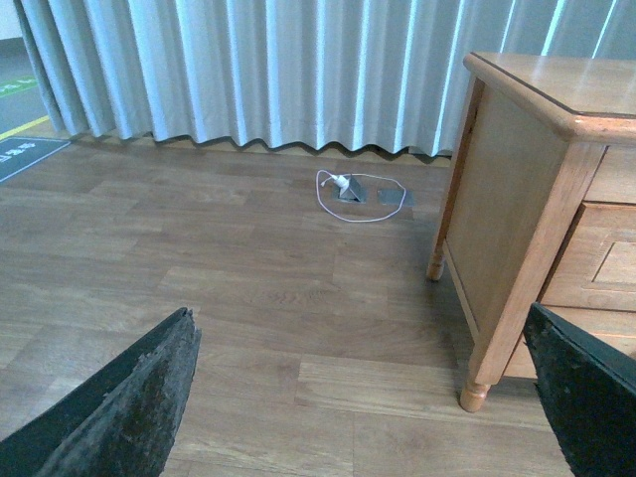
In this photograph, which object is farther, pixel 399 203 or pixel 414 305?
pixel 399 203

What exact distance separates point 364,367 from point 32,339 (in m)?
0.677

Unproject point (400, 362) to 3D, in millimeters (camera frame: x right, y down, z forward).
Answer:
(165, 233, 784)

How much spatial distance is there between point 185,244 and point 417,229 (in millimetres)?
686

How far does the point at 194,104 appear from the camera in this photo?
1568 mm

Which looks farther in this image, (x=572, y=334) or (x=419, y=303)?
(x=419, y=303)

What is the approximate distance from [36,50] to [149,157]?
0.567m

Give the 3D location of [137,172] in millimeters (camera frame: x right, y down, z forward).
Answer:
(-673, -269, 1475)

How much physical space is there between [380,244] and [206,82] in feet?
3.241

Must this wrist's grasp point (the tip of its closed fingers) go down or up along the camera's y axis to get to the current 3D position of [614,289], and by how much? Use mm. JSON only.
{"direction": "down", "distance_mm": 40}

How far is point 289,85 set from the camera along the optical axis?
5.111ft

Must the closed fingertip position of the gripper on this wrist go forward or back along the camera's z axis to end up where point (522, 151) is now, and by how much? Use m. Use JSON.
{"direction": "forward", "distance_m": 0.402}

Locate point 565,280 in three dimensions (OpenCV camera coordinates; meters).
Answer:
(0.314, 0.046, 0.498)

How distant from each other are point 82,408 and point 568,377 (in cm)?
9.3

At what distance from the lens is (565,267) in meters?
0.486

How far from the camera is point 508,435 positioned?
65.3cm

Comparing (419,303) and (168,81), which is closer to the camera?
(419,303)

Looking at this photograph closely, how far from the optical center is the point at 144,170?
1486 millimetres

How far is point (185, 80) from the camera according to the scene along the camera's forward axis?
5.024ft

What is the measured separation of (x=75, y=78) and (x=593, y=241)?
1792 millimetres

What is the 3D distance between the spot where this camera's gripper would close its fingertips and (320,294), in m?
0.853

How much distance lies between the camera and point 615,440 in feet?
0.235

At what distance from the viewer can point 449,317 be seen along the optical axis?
89.7 centimetres

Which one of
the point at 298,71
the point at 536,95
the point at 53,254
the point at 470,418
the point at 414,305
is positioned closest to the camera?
the point at 536,95

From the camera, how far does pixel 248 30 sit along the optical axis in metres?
1.445

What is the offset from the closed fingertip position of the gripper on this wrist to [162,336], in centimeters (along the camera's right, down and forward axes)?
(-4.3, 0.1, -1.8)

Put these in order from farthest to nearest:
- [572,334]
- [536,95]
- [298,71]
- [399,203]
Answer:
[298,71] → [399,203] → [536,95] → [572,334]
